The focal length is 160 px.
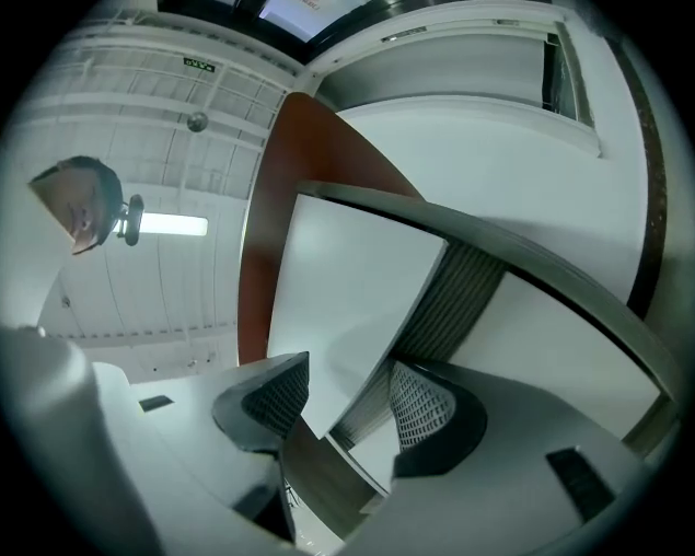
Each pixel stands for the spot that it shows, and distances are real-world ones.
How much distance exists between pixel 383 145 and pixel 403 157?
117mm

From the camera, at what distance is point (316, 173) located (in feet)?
0.509

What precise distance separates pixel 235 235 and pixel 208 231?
0.341m

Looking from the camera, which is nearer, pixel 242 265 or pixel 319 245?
pixel 319 245

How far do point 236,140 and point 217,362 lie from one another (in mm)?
3505

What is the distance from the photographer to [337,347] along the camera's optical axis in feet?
0.343

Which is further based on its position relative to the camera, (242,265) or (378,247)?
(242,265)

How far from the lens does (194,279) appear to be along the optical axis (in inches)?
65.57

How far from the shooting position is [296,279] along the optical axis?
5.23 inches

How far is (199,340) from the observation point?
1.909m

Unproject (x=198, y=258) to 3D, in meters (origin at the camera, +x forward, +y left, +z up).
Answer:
(1.603, 1.804, 0.230)

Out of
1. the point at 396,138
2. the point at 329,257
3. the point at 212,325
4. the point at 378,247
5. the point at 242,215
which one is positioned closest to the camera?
the point at 378,247

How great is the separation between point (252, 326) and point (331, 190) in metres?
0.188

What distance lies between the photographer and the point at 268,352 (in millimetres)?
185

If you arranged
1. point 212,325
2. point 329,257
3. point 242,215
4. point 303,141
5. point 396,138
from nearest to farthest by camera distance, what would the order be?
1. point 329,257
2. point 303,141
3. point 396,138
4. point 242,215
5. point 212,325

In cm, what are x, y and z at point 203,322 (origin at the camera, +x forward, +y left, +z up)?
(199.2, 218.0, -67.4)

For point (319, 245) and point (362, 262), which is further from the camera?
point (319, 245)

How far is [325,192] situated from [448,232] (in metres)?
0.093

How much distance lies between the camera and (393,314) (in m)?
0.078

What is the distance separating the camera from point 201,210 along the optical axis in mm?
1388

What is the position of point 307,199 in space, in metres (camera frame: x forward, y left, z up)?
(0.120, 0.031, 0.061)

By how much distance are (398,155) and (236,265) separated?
230.5cm

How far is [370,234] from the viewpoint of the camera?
0.086 metres
